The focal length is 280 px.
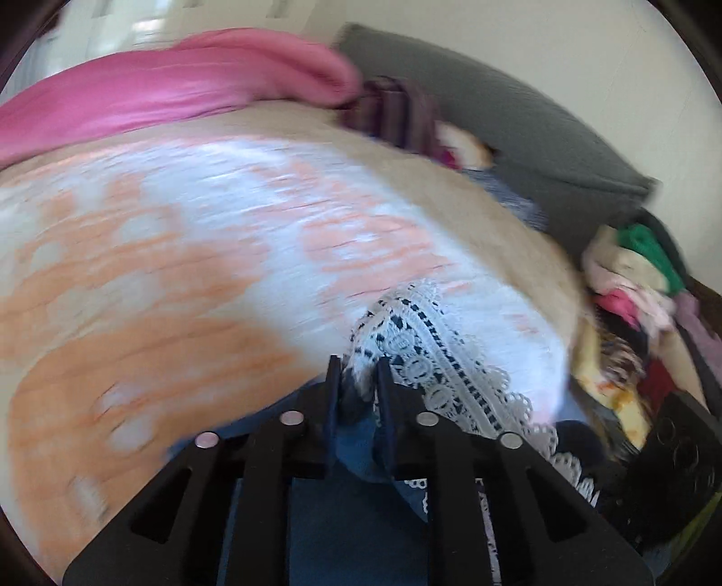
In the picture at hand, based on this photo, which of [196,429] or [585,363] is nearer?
[196,429]

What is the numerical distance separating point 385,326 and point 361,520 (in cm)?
12.9

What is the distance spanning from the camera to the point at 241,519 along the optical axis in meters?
0.038

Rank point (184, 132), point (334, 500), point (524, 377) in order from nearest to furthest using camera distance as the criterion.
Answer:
point (334, 500), point (524, 377), point (184, 132)

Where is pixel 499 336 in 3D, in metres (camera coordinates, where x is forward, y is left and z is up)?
(0.318, -0.180, -0.050)

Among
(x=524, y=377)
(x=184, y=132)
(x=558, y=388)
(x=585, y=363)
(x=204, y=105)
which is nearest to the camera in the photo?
(x=524, y=377)

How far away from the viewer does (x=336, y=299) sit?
266 millimetres

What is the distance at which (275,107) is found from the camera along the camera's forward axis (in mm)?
763

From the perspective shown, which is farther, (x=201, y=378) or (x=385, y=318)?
(x=201, y=378)

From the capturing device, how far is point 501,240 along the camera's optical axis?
60.0 cm

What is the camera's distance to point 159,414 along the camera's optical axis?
13.5 centimetres

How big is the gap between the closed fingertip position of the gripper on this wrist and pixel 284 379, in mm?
87

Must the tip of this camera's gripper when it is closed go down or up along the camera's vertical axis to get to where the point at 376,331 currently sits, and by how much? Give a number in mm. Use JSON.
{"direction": "up", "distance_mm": 21}

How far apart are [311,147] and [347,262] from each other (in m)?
0.387

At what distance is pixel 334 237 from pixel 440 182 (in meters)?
0.539

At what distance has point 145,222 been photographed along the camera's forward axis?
0.748ft

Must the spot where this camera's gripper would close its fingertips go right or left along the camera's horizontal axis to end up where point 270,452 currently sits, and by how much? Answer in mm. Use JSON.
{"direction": "left", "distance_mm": 22}

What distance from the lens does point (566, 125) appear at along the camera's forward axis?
0.814 m

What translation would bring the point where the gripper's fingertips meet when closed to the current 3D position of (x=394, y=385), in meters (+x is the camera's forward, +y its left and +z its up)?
(-0.039, -0.013, 0.005)

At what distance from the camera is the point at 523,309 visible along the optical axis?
0.398m

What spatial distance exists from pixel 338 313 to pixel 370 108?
879mm

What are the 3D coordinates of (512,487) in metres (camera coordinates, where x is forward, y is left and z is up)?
(0.045, -0.036, -0.044)

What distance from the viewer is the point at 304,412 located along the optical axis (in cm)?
7.9

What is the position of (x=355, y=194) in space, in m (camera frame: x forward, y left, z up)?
(0.412, 0.005, 0.161)

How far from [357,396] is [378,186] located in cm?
44.7

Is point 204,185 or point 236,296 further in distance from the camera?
point 204,185

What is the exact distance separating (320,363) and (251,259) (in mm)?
124
